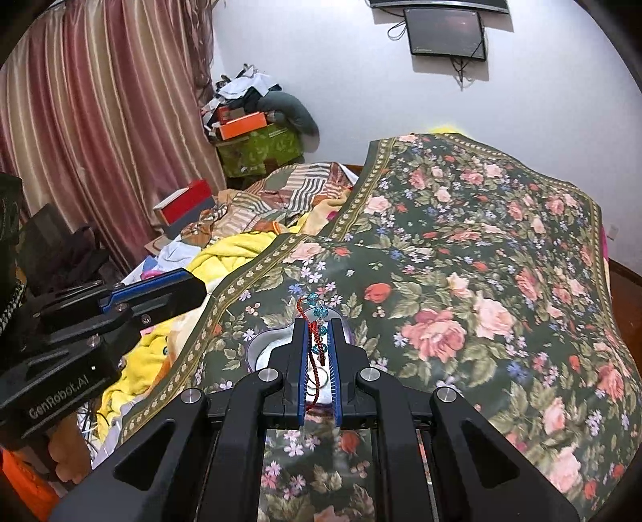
Based on this photo, what's the distance between the surface at (x=503, y=396) and the surface at (x=446, y=121)?
(A) 47.9 centimetres
(B) 95.7 centimetres
(C) 135.2 centimetres
(D) 67.7 centimetres
(C) 135.2 centimetres

Estimate the extra distance from the camera to the surface at (x=299, y=260) compared with the surface at (x=218, y=413).
(A) 26.2 centimetres
(B) 52.1 centimetres
(A) 26.2 centimetres

Estimate how far from the lens the surface at (x=446, y=121) is.
(A) 101.5 centimetres
(B) 24.0 centimetres
(C) 11.7 centimetres
(D) 49.4 centimetres
(A) 101.5 centimetres

Of the two, the surface at (x=315, y=197) and the surface at (x=503, y=396), which is closest to the camera?
(A) the surface at (x=503, y=396)
(B) the surface at (x=315, y=197)
(A) the surface at (x=503, y=396)

In the actual world, the surface at (x=218, y=413) is how far from the surface at (x=233, y=216)?
(A) 144.4 centimetres
(B) 80.0 centimetres
(B) 80.0 centimetres

